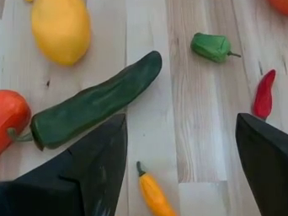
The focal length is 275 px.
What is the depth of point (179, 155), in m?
0.247
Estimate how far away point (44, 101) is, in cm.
26.0
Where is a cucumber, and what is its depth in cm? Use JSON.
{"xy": [99, 101], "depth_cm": 23.1}
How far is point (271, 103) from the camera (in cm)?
25.8
